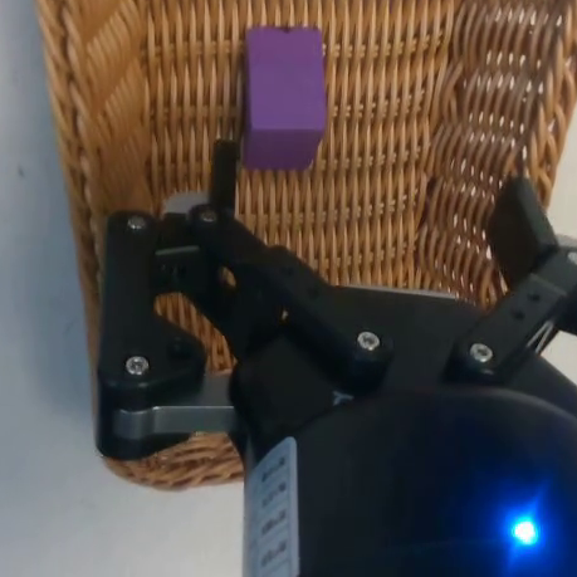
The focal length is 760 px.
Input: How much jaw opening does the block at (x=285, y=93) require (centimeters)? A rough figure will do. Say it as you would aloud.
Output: three centimetres
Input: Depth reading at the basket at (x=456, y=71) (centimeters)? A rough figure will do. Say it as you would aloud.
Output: thirty-two centimetres
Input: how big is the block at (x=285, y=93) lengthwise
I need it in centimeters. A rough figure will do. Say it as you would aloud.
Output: six centimetres
